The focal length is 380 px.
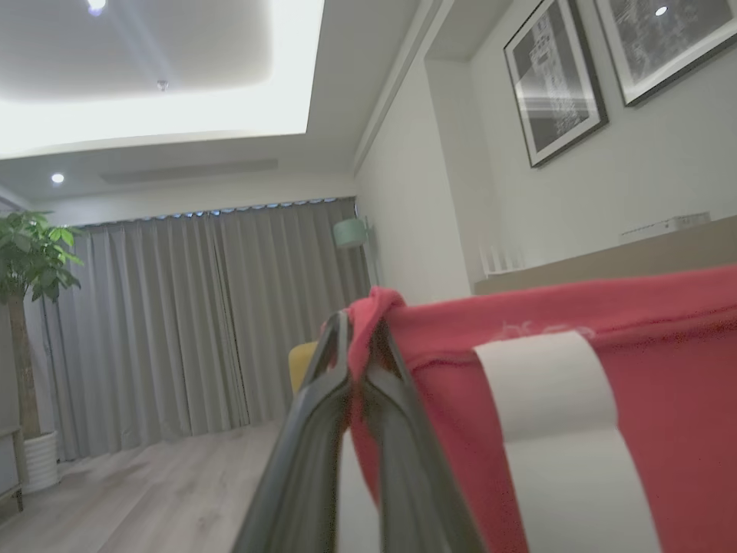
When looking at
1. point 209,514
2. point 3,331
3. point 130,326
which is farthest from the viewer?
point 130,326

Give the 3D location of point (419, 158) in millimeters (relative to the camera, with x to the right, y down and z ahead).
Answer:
(313, -725, 2364)

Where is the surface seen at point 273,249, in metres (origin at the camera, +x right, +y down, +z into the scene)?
(-0.921, -0.264, 3.645)

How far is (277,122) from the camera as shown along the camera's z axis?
9.818 ft

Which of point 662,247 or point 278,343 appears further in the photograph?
point 278,343

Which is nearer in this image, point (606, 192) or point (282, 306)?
point (606, 192)

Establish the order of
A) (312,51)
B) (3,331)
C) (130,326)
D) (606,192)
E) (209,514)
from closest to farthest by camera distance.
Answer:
(606,192), (209,514), (312,51), (3,331), (130,326)

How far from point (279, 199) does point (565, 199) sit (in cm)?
270.5

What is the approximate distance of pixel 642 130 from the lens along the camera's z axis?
1.278 metres

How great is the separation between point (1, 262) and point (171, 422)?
1783 millimetres

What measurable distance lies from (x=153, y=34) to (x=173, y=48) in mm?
132

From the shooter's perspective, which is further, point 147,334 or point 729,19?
point 147,334

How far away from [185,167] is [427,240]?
2265 mm

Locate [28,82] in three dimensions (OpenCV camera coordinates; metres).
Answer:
(-2.099, -1.207, 2.200)

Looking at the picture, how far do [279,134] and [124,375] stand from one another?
247.5cm

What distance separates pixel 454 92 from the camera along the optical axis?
7.019 feet

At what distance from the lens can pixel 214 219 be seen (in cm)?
355.1

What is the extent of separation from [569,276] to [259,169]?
9.923ft

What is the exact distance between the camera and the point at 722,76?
1038 millimetres

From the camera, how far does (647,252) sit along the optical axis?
1043 mm

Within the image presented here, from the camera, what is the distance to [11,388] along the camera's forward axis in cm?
247.8

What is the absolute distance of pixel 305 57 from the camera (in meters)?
2.347

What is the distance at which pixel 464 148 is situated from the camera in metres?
2.094
